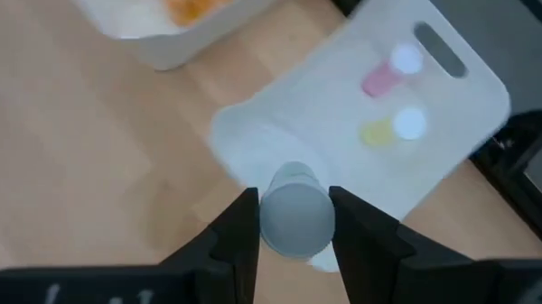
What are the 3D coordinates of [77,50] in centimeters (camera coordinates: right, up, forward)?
(-18.6, 9.7, 27.8)

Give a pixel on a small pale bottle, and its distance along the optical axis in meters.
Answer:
(296,216), 0.093 meters

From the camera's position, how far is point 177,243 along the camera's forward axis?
0.26m

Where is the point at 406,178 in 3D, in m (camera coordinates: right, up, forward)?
(0.123, -0.024, 0.264)

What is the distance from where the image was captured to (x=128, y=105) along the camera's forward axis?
27.6cm

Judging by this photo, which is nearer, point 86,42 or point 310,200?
point 310,200

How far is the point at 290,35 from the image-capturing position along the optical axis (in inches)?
11.55

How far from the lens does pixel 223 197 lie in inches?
10.68

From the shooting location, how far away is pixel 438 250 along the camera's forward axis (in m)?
0.06

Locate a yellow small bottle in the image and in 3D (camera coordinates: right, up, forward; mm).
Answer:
(378, 133), at (102, 18, 277)

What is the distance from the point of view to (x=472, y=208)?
287 millimetres

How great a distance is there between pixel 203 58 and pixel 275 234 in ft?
0.77

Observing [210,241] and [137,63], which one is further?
[137,63]

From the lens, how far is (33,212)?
25.8cm

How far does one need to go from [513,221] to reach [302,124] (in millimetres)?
233

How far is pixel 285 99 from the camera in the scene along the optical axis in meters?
0.28

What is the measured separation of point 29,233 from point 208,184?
162 mm

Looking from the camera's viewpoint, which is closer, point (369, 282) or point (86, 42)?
point (369, 282)

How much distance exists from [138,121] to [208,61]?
8.7 centimetres
